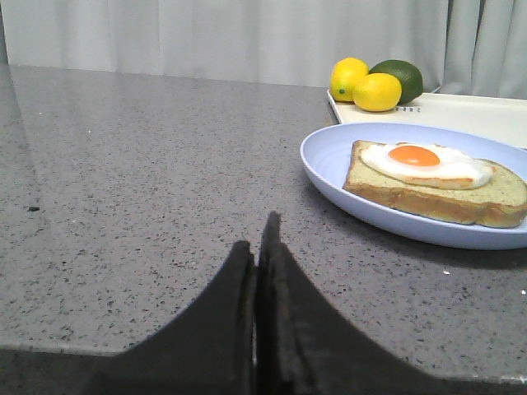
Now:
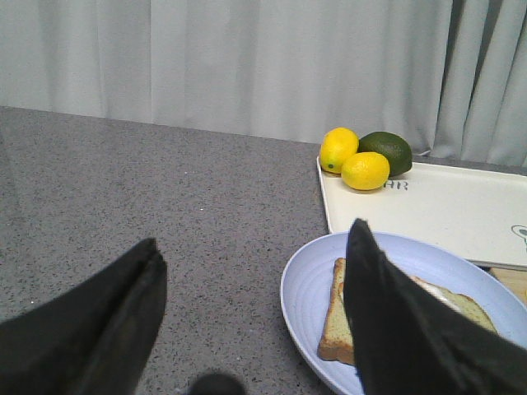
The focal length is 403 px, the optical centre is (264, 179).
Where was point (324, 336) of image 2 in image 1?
[347, 181]
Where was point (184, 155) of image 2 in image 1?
[195, 94]
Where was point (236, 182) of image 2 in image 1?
[248, 109]
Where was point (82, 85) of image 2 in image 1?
[93, 40]
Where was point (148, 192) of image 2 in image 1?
[162, 115]
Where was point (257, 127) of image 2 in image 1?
[265, 74]
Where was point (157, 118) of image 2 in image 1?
[167, 70]
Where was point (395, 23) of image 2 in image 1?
out of view
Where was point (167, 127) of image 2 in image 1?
[177, 78]
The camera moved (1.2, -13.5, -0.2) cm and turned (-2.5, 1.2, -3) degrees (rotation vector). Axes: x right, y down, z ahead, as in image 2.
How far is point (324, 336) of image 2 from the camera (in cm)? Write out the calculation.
Same point in image 1: (347, 181)
Lens distortion: small
With the camera's turn undone = (347, 181) rotated by (2.5, -1.2, 3) degrees = (339, 168)
Disparity in y = 168 - 336 = -168 px
Pixels from centre = 168 - 179 = -11 px
Depth = (focal length · move down - pixels from centre · move ahead) / disparity = (403 · (-13.5) - (-11) · (-0.2)) / (-168) = (-5440.5 - 2.2) / (-168) = -5442.7 / (-168) = 32.4 cm
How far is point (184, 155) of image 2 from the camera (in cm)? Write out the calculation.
Same point in image 1: (195, 94)
Lens distortion: small
With the camera's turn undone = (195, 94) rotated by (2.5, -1.2, 3) degrees = (191, 71)
Disparity in y = 71 - 155 = -84 px
Pixels from centre = 71 - 179 = -108 px
Depth = (focal length · move down - pixels from centre · move ahead) / disparity = (403 · (-13.5) - (-108) · (-0.2)) / (-84) = (-5440.5 - 21.6) / (-84) = -5462.1 / (-84) = 65.0 cm
